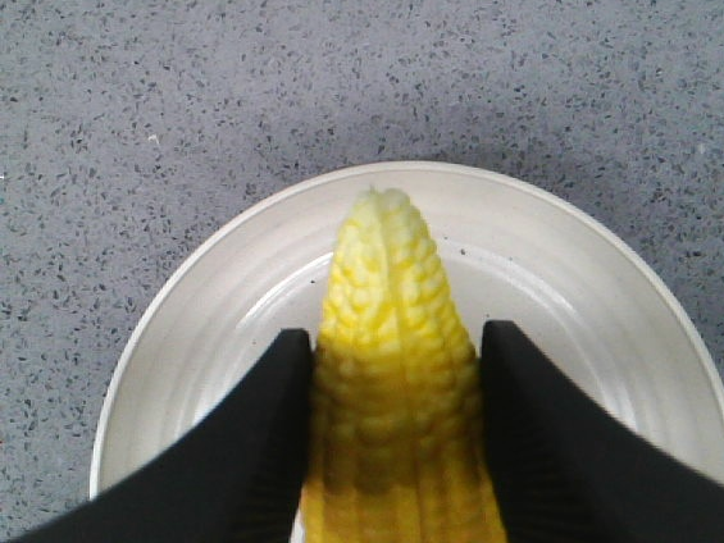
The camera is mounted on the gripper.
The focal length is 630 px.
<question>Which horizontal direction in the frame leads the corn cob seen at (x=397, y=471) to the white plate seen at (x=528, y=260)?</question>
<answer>right</answer>
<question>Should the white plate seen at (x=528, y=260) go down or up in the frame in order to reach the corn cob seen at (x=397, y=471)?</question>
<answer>down</answer>
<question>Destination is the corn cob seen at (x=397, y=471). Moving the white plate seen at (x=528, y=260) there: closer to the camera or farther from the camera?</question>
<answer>closer</answer>
